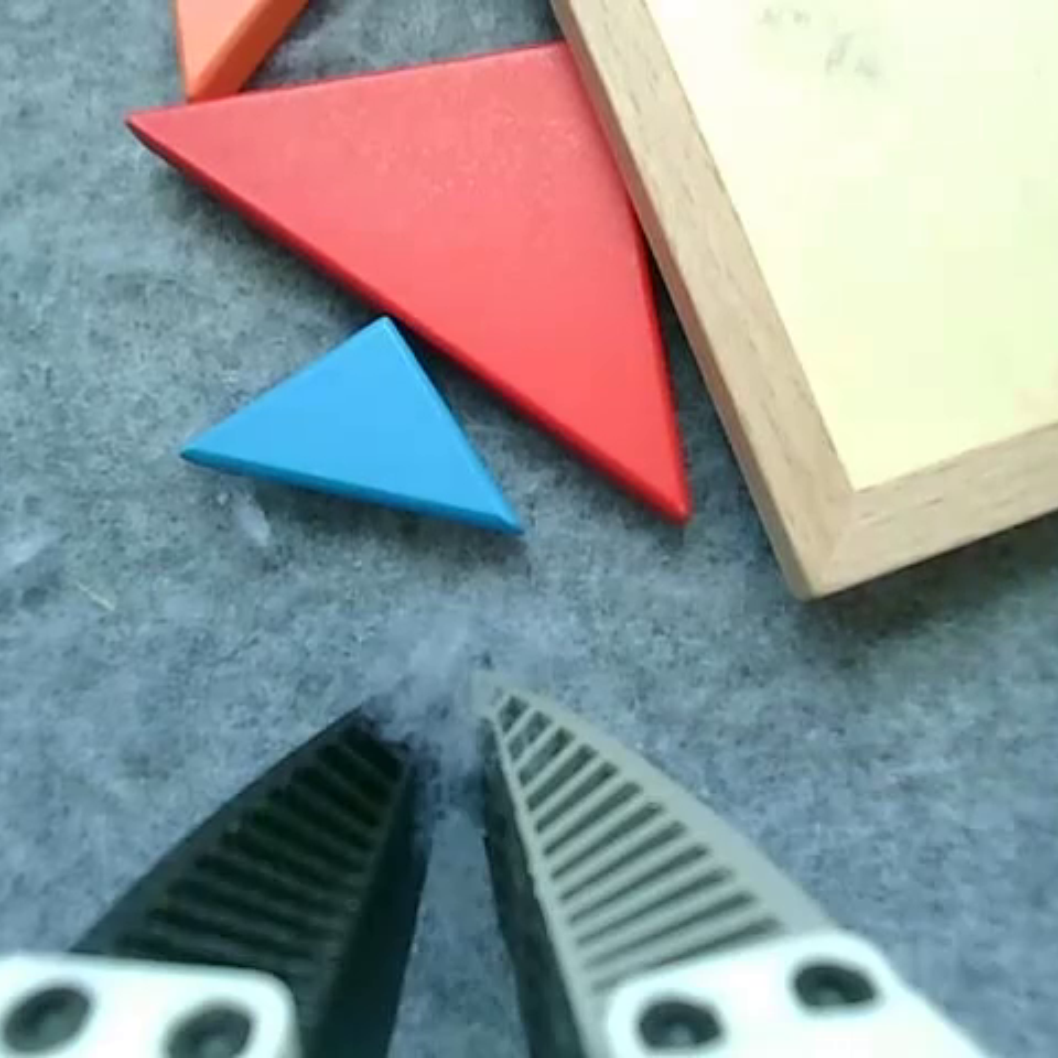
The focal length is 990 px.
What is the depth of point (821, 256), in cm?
13.5
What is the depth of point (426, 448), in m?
0.13
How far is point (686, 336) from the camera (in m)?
0.14
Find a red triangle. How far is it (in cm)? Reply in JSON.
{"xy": [479, 223], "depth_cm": 13.3}
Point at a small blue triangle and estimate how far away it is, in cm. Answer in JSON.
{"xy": [355, 426], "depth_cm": 13.2}
